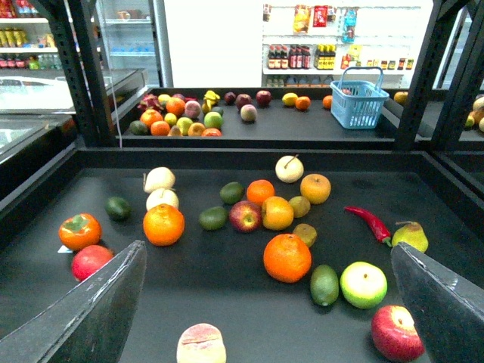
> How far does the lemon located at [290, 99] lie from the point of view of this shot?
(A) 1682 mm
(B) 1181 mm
A
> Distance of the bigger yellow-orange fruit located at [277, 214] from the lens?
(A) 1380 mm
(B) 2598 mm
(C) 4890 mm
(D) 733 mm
D
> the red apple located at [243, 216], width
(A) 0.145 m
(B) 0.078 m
B
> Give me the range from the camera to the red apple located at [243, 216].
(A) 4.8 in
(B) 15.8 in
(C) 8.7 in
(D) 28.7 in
D
